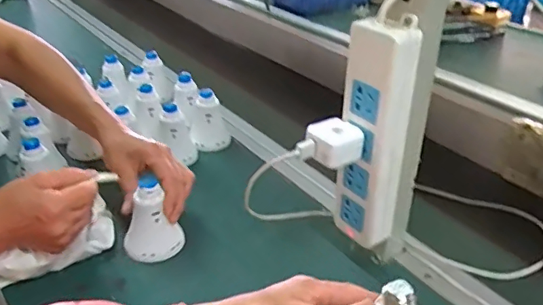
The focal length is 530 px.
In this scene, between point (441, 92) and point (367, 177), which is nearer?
point (367, 177)

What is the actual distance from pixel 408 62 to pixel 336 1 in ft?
3.328

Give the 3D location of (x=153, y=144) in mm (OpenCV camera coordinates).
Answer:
(-132, -9, 591)

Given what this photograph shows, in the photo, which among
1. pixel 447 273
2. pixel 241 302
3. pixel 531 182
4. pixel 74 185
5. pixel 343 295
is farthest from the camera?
pixel 531 182

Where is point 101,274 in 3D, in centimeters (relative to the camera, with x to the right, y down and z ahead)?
(-18.4, 13.1, 56.8)

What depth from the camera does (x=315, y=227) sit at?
2.078 ft

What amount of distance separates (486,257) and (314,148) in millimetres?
384

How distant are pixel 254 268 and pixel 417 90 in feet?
0.897

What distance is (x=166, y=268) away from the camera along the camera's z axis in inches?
22.75

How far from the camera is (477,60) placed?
3.899 feet

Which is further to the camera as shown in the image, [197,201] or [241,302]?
[197,201]

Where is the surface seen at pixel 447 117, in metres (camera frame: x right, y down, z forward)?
(0.250, -0.050, 0.761)

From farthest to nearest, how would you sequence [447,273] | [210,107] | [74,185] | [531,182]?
1. [210,107]
2. [531,182]
3. [447,273]
4. [74,185]

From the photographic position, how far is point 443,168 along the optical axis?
0.951m

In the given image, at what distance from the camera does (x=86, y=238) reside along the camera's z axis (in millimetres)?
576

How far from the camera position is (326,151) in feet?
1.567

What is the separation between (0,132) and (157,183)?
35.3 centimetres

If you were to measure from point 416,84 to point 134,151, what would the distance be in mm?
316

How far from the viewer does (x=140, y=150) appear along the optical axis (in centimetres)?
59.4

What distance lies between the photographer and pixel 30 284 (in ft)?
1.776

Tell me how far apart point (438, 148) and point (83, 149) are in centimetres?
59.8

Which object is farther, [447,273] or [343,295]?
[447,273]

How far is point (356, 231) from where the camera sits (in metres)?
0.556
